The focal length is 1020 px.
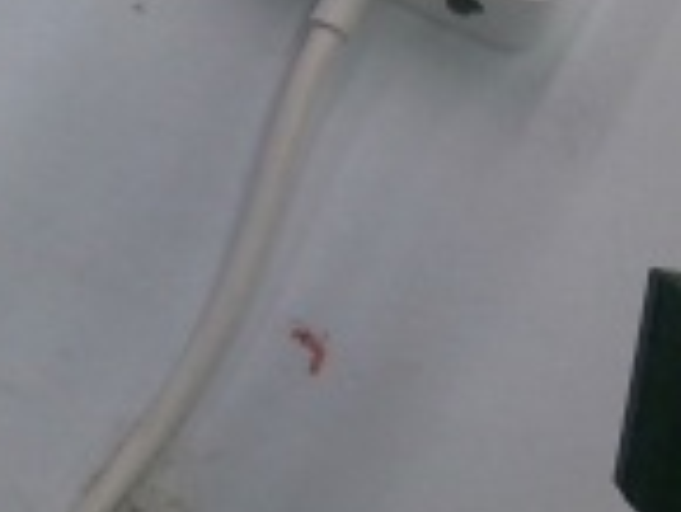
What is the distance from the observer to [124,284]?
0.241 meters

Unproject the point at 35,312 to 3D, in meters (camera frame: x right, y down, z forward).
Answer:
(-0.074, 0.014, 0.240)

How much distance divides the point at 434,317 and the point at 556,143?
4.9 cm

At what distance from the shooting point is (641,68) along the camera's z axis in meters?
0.249

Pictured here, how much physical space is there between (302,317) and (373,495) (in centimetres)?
4.4

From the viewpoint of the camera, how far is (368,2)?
0.250 m

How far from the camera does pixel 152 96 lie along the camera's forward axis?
247 millimetres

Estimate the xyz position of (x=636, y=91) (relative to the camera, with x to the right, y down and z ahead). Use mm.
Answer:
(66, -37, 248)

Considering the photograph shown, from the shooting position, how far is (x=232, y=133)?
0.246 meters

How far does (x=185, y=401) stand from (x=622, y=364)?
0.099m

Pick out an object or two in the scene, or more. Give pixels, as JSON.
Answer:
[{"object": "cord", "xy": [218, 326]}]

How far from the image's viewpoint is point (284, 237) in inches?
9.55

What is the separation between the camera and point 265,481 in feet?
0.768

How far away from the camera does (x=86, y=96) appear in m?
0.247

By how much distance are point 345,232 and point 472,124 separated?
0.038 m
